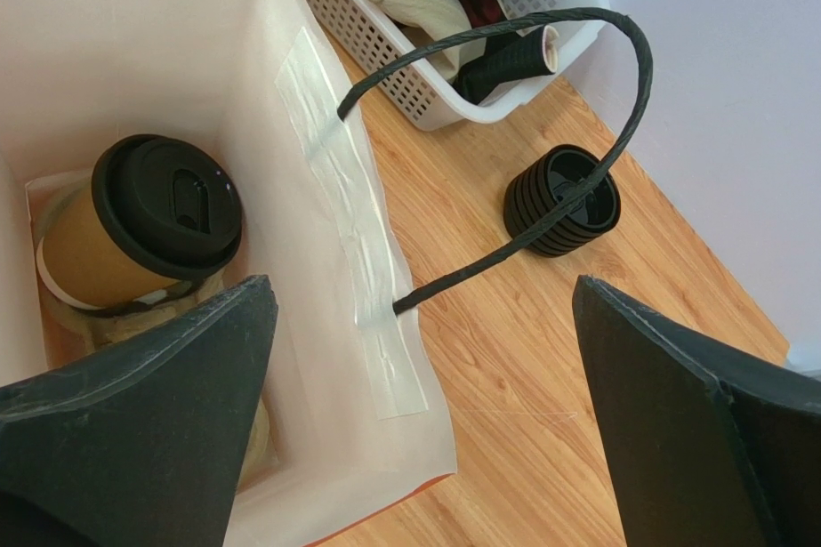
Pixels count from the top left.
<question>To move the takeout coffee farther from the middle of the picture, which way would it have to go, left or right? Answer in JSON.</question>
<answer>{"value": "left"}</answer>
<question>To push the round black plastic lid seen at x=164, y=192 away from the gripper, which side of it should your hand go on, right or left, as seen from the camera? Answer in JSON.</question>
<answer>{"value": "right"}</answer>
